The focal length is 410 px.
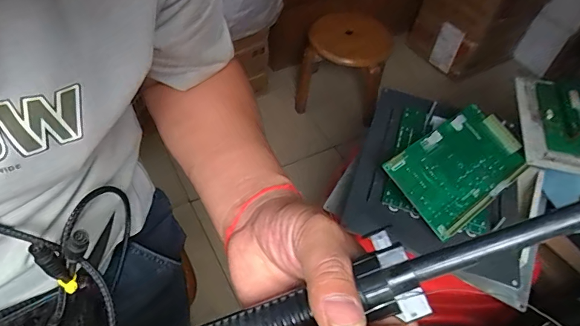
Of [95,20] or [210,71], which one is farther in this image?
[210,71]

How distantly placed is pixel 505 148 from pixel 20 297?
0.59 metres

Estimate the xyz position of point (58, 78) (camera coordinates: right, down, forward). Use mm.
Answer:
(-119, -43, 206)

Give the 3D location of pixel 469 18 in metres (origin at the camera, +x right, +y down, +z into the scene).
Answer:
(0.566, -0.456, 1.282)

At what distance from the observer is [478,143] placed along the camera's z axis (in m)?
0.57

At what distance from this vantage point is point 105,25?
8.22 inches

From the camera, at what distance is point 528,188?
2.027 ft

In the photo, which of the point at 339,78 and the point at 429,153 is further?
the point at 339,78

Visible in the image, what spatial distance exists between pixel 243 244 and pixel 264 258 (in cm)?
1.8

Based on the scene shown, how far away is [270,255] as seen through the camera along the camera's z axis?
0.784 ft

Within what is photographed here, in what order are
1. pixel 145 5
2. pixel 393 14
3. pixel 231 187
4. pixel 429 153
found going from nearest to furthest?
1. pixel 145 5
2. pixel 231 187
3. pixel 429 153
4. pixel 393 14

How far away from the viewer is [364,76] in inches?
53.26

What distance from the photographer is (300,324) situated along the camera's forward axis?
20.8cm

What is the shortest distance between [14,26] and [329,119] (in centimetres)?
120.8

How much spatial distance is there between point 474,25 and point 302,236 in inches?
51.05

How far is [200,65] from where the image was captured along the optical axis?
1.049ft

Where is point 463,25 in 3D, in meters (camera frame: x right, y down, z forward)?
(0.562, -0.447, 1.322)

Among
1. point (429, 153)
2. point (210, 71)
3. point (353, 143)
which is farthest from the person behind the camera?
point (353, 143)

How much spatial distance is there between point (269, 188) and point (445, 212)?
1.051ft

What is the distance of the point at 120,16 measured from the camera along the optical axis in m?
0.21

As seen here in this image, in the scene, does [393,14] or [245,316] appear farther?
[393,14]

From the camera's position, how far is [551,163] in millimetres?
593

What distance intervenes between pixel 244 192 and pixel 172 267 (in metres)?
0.19
